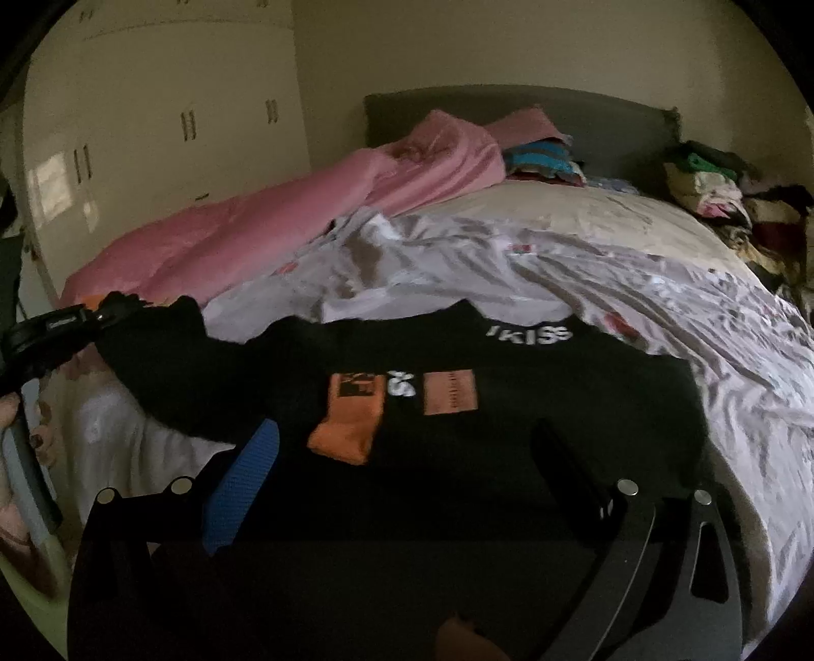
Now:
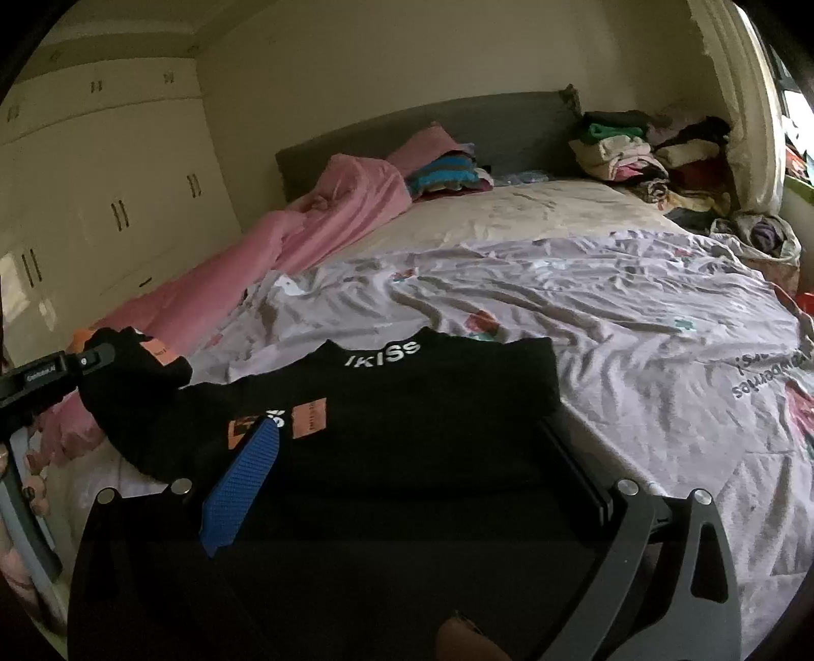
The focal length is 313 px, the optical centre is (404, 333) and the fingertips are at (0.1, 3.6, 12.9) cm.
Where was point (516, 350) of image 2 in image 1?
[663, 364]
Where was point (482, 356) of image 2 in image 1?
[633, 362]
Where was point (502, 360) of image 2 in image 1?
[653, 372]
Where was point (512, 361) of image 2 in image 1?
[663, 376]
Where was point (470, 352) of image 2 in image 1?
[620, 354]
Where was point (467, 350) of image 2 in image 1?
[617, 351]
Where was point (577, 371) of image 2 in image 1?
[707, 401]
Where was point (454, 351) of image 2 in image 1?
[608, 349]
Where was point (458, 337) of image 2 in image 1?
[607, 335]
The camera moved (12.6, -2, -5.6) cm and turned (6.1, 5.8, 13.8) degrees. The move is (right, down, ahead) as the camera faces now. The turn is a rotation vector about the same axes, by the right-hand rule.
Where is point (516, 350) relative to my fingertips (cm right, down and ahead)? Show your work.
Match in image 1: (663, 364)
Lens distortion: too large to triangulate
Depth by eye ≈ 31.6 cm
Right of the camera ≈ 11.9 cm
Down from the camera ≈ 1.7 cm
Offset = (right, down, depth) − fingertips = (11.9, 1.7, 31.6) − (0.1, 3.6, 12.9) = (11.8, -1.9, 18.7) cm
Between the fingers? no
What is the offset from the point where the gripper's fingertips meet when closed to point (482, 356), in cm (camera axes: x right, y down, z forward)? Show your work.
Match in image 1: (633, 362)
Lens distortion: too large to triangulate
Depth by eye ≈ 32.5 cm
Right of the camera ≈ 8.3 cm
Down from the camera ≈ 2.4 cm
Offset = (right, down, depth) − fingertips = (8.3, 2.4, 32.5) − (0.1, 3.6, 12.9) = (8.2, -1.2, 19.6) cm
Between the fingers? no
